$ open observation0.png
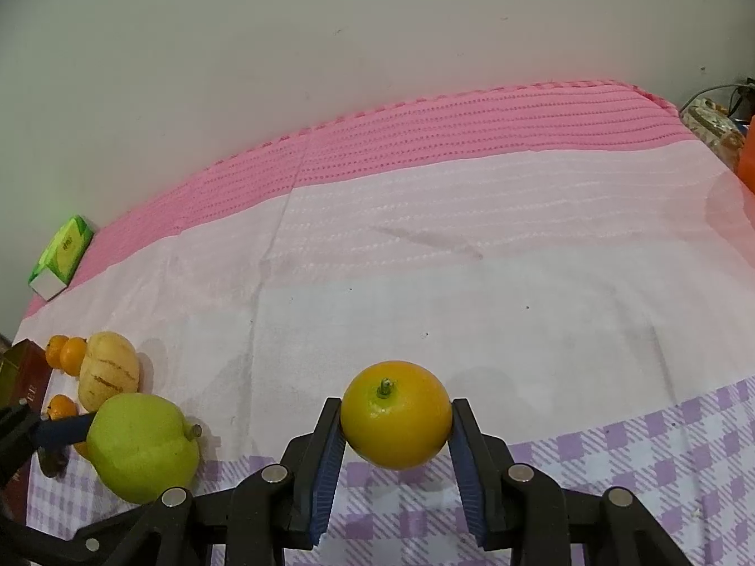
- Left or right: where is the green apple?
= left
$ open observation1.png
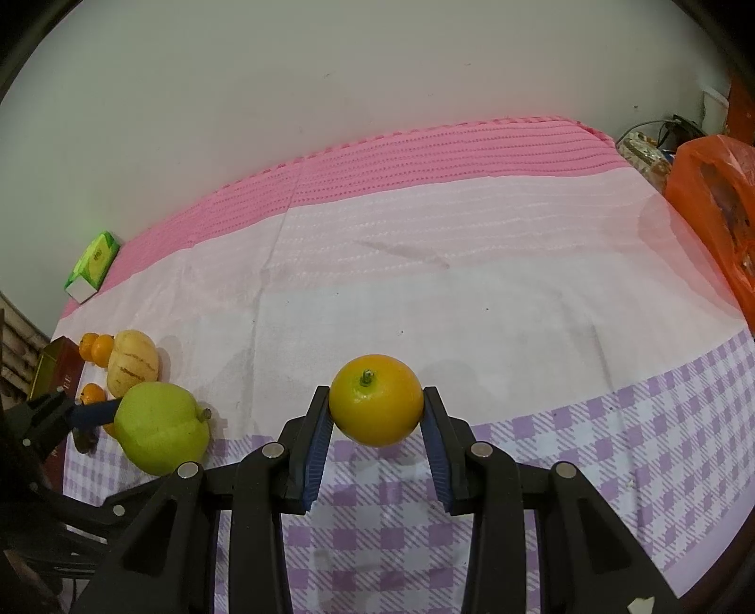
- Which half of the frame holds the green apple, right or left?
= left
